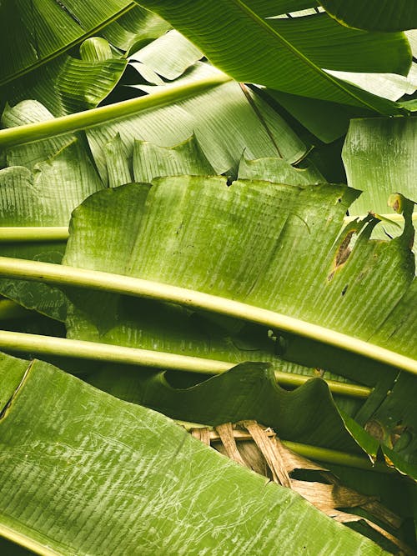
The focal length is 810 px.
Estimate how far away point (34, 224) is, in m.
1.552
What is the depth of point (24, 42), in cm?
172.9
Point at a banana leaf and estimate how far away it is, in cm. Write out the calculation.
Pixel: (72, 79)
Endpoints: (7, 102), (126, 60)
Size in the image = sqrt((126 - 7)^2 + (102 - 60)^2) = 126 px
Real size: about 27.2 cm
Depth = focal length * real size / size in the image = 810 * 27.2 / 126 = 174.9 cm
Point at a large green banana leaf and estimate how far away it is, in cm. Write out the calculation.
Pixel: (250, 247)
Endpoints: (72, 217), (413, 277)
Size in the image = sqrt((413 - 72)^2 + (277 - 217)^2) = 346 px
Real size: about 62.2 cm
Depth = focal length * real size / size in the image = 810 * 62.2 / 346 = 145.6 cm
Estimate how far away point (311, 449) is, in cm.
145.2
